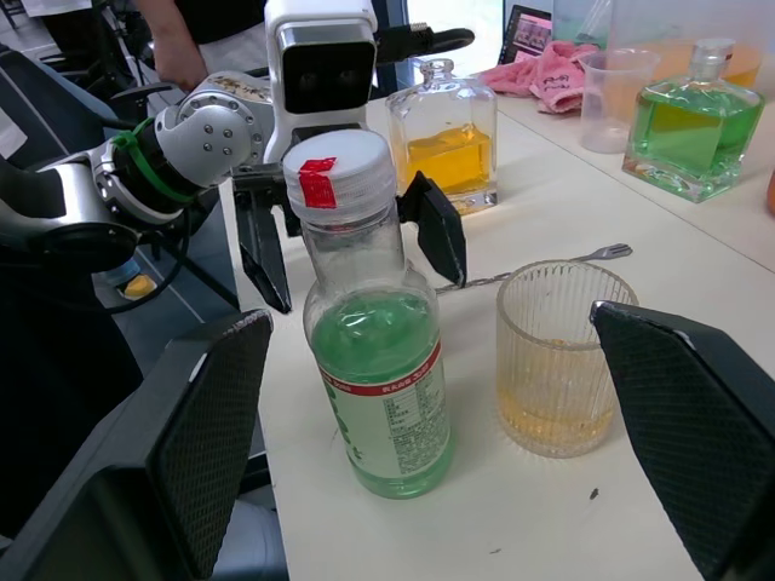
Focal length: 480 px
Input: For a two-finger grasp, how wide is the white cap at [340, 172]?
Output: About 0.04 m across.
Input: In this picture, how far from the camera is the white cap at [340, 172]?
Output: It's about 0.15 m away.
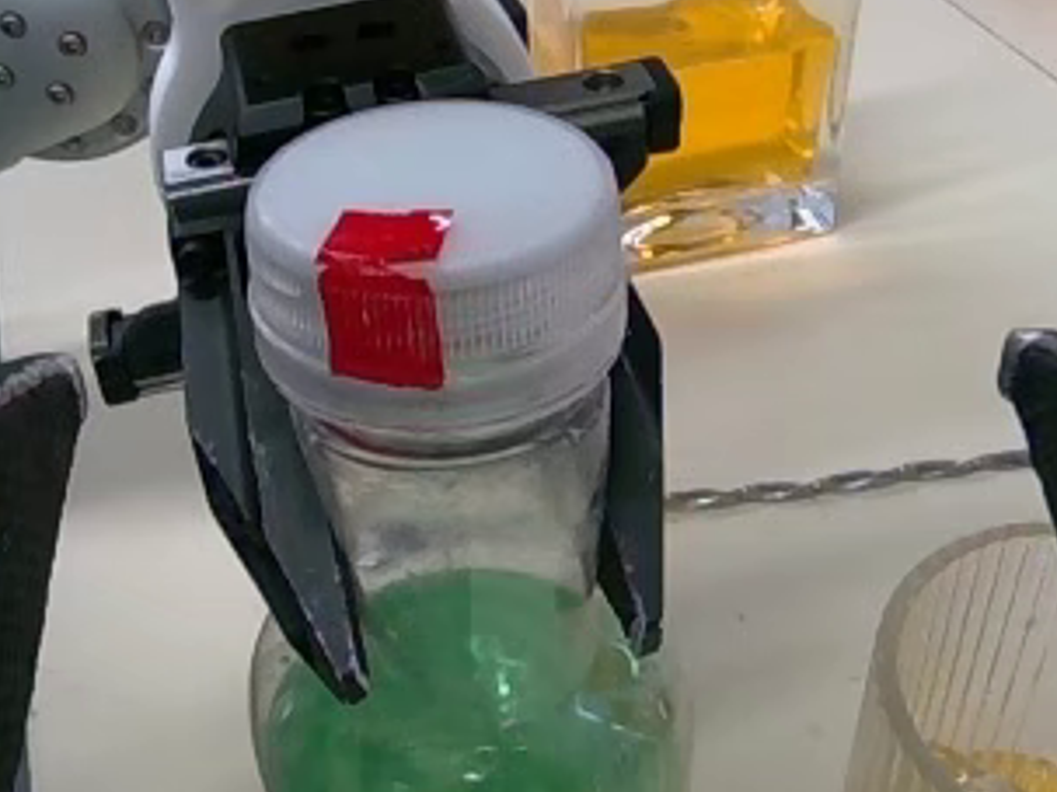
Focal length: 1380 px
Input: In this picture, how far from the camera is the white cap at [434, 249]?
Output: It's about 0.12 m away.
